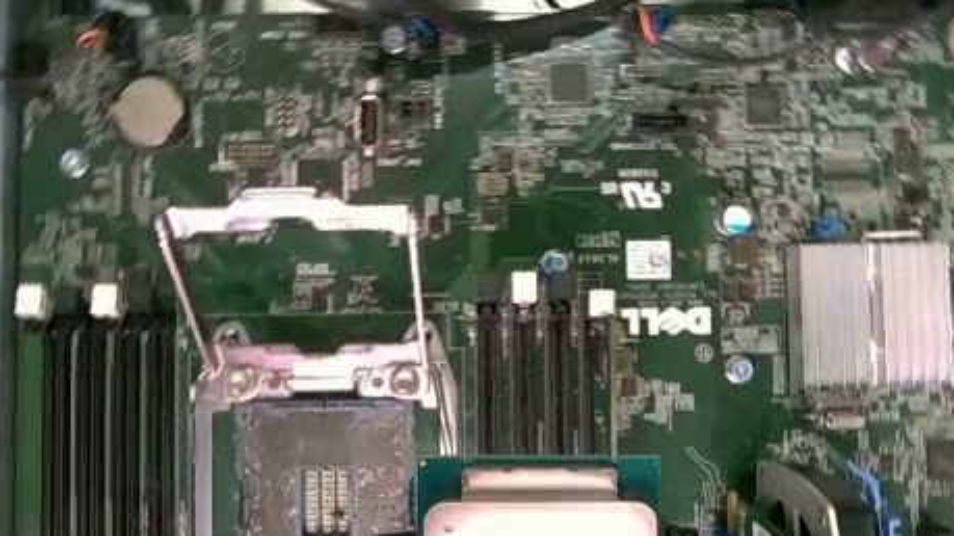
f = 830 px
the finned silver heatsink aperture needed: 0.05 m
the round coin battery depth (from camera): 0.24 m
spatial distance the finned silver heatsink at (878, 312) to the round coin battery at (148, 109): 0.22 m
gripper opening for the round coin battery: 0.02 m
